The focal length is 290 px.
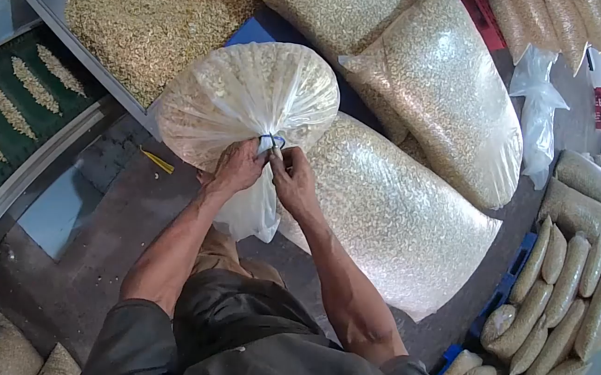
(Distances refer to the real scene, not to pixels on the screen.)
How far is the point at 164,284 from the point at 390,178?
700mm

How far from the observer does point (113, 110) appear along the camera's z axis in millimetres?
1750

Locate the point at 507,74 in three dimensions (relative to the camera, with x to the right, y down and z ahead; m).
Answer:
(1.579, -0.820, 1.612)

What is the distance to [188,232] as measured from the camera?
403 mm

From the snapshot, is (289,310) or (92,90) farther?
(92,90)

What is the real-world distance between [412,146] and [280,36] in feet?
3.361

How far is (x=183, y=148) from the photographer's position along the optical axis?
0.658 m

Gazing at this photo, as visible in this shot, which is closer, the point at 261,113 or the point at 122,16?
the point at 261,113

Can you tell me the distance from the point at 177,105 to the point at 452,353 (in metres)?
2.832

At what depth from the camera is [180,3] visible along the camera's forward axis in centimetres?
104.0

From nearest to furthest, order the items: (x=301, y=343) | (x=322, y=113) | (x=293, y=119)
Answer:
1. (x=301, y=343)
2. (x=293, y=119)
3. (x=322, y=113)

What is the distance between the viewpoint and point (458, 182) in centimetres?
102.4

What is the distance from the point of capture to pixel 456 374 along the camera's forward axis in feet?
6.015

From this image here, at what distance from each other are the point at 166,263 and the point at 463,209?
0.970 m

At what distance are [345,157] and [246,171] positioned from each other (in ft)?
1.317

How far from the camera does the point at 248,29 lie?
966 millimetres

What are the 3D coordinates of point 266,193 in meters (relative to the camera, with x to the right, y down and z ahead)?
(-0.069, 0.012, 0.580)

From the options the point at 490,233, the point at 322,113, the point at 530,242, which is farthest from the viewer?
the point at 530,242

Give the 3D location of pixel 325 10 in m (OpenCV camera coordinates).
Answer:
(0.098, -0.602, 0.843)

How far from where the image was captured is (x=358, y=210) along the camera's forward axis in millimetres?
847

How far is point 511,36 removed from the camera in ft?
4.418

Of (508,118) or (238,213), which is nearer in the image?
(238,213)

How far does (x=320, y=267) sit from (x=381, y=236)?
1.563 ft
